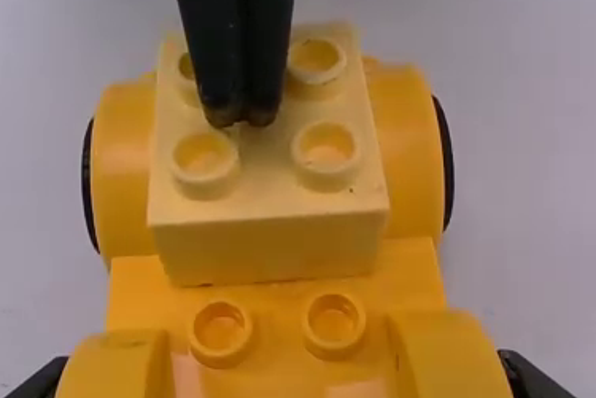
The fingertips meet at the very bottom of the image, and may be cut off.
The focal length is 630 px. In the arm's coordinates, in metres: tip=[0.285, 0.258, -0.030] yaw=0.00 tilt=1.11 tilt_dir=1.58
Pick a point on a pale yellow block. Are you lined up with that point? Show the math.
Pale yellow block: at (266, 238)
Spot straight below the gripper: (284, 390)
Error right in the picture: about -0.002 m
Error up in the picture: about 0.014 m
Picture right, in the arm's axes = (cos(yaw), sin(yaw)) = (cos(0.00), sin(0.00)) = (1.000, 0.000)
Picture up, in the arm's axes = (-sin(yaw), cos(yaw)) = (0.000, 1.000)
Move = error right * picture right + error up * picture up = -0.002 * (1.000, 0.000) + 0.014 * (0.000, 1.000) = (-0.002, 0.014) m
New position = tip + move = (0.285, 0.258) + (-0.002, 0.014) = (0.283, 0.272) m
Distance to move = sqrt((-0.002)^2 + 0.014^2) = 0.014 m
Lined up (within 0.02 m)? 0.014 < 0.02, so yes
